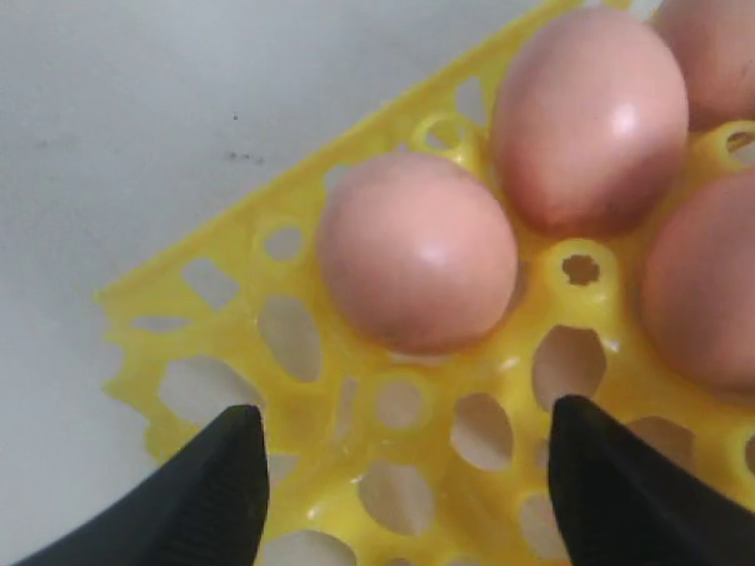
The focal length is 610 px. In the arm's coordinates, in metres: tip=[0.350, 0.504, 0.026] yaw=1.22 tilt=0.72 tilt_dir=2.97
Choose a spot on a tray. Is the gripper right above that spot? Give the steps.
Tray: at (375, 501)
Going straight down, the gripper lands at: (427, 462)
Error right in the picture ≈ -0.013 m
Error up in the picture ≈ -0.010 m
Picture right, in the arm's axes = (cos(yaw), sin(yaw)) = (cos(1.22), sin(1.22)) = (0.344, 0.939)
Picture up, in the arm's axes = (-sin(yaw), cos(yaw)) = (-0.939, 0.344)
Move = error right * picture right + error up * picture up = -0.013 * (0.344, 0.939) + (-0.010) * (-0.939, 0.344) = (0.005, -0.016) m
Target = tip + move = (0.350, 0.504) + (0.005, -0.016) = (0.355, 0.488) m
Length of the move = sqrt(0.005^2 + (-0.016)^2) = 0.017 m
Lined up (within 0.02 m)? 0.017 < 0.02, so yes
